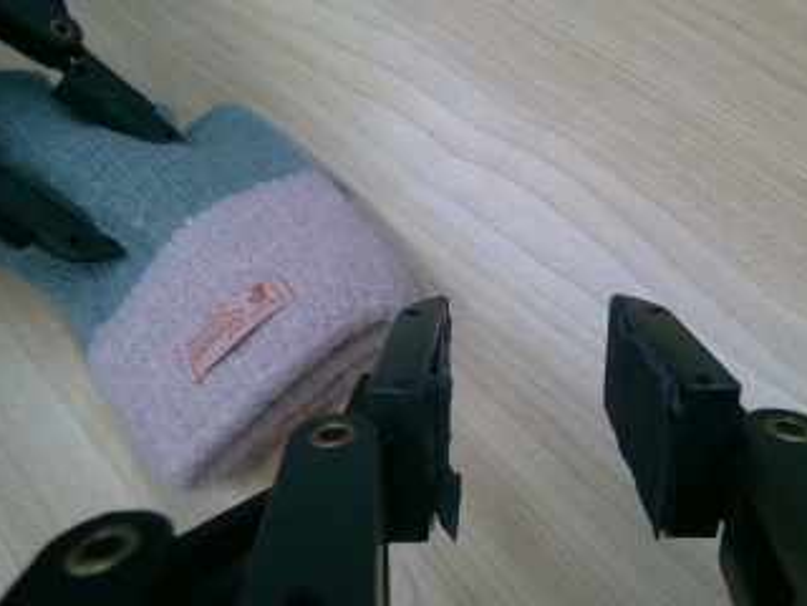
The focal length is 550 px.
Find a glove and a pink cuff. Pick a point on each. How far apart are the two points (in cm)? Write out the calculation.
Glove: pixel (248, 296), depth ~ 14.9 cm
Pink cuff: pixel (286, 233), depth ~ 15.9 cm
Offset in the image plane ~ 2.0 cm
Depth offset = 15.9 - 14.9 = 1.0 cm
Straight-line distance = sqrt(offset in the image plane**2 + depth offset**2) = sqrt(2.0**2 + 1.0**2) = 2.2 cm
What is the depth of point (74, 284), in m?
0.168
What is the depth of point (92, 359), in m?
0.157
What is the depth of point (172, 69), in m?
0.216
